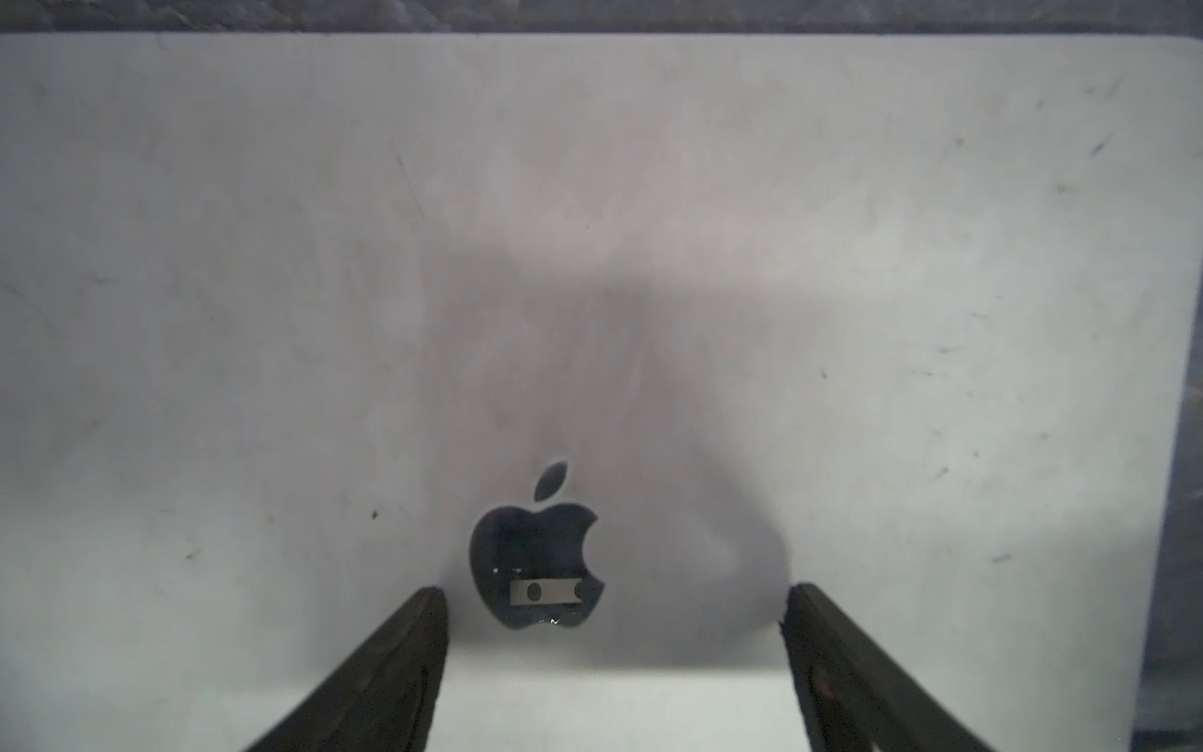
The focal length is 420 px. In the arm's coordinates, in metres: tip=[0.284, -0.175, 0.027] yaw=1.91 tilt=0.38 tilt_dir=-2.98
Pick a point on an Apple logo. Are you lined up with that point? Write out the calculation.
Apple logo: pixel (536, 583)
Where the gripper would land: (604, 598)
Gap right in the picture ~ -0.017 m
Gap up in the picture ~ 0.004 m
Picture right, in the arm's axes = (cos(yaw), sin(yaw)) = (cos(1.91), sin(1.91)) = (-0.333, 0.943)
Picture up, in the arm's axes = (-sin(yaw), cos(yaw)) = (-0.943, -0.333)
Move = gap right * picture right + gap up * picture up = -0.017 * (-0.333, 0.943) + 0.004 * (-0.943, -0.333) = (0.002, -0.017) m
Target = tip + move = (0.284, -0.175) + (0.002, -0.017) = (0.286, -0.192) m
Length of the move = sqrt(0.002**2 + (-0.017)**2) = 0.017 m
Lined up (within 0.02 m)? 0.017 < 0.02, so yes
